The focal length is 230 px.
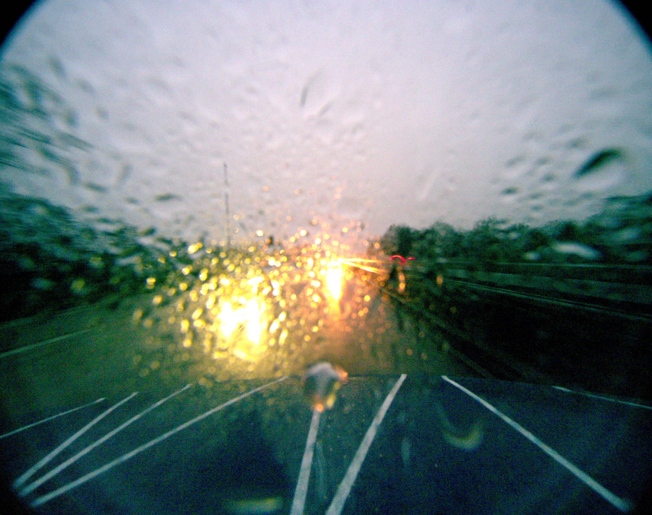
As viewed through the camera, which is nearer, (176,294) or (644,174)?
(176,294)

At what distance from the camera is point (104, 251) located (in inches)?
1379

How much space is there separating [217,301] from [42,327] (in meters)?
4.68

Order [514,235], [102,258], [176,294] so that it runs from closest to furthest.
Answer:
[176,294] → [102,258] → [514,235]

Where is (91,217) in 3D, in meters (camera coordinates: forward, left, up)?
(32.25, 33.22, 6.02)

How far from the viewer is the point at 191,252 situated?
4995cm

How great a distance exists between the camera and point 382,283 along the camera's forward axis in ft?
44.0

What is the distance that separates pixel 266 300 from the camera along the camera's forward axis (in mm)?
9416

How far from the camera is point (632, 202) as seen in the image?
15.1 m

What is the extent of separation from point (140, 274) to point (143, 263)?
194cm

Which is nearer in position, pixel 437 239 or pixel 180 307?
pixel 180 307

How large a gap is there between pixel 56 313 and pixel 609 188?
29718mm

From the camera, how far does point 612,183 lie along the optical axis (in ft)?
48.7

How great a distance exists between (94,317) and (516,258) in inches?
1953

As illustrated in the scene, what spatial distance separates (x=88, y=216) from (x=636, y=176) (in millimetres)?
53855

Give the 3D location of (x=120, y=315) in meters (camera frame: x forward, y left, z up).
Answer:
(7.57, 6.83, -1.84)

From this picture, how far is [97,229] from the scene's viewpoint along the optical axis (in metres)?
32.6

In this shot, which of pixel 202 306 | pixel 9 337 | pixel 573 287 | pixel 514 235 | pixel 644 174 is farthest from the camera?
pixel 514 235

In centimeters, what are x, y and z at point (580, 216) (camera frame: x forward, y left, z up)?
(1615, -1788, 308)

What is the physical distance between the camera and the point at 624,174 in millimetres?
15105

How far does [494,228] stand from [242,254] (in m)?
72.9

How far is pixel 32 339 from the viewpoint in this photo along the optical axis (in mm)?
5412

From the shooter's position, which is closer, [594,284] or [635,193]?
[594,284]
